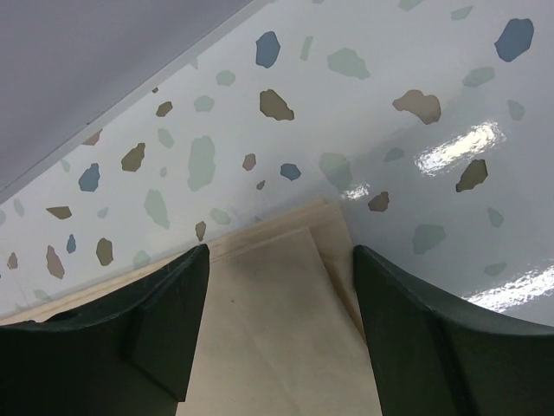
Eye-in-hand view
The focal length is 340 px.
Operator: So how far away from us is the surface at (x=22, y=118) in this picture, in millimeters?
Robot: Around 173 millimeters.
Operator: Determine whether the surface at (x=299, y=20) is positioned at a distance of less than 64 millimeters from the camera. Reply YES or NO.
Robot: NO.
Operator: What distance separates the surface at (x=86, y=117) from the camera, in millimeters?
Robot: Around 191 millimeters.
Operator: whats closer to the camera the surface at (x=385, y=378) or the surface at (x=389, y=58)
Robot: The surface at (x=385, y=378).
Operator: Which has the lower depth value, the surface at (x=137, y=245) or the surface at (x=312, y=259)?
Robot: The surface at (x=312, y=259).
Operator: What's the spatial distance between the surface at (x=389, y=58) and the surface at (x=22, y=118), in millimeters?
Robot: Around 182 millimeters.
Operator: Compute the norm of the vector from the surface at (x=312, y=259) to the surface at (x=299, y=20). Give it in millimeters.
Robot: Around 109 millimeters.
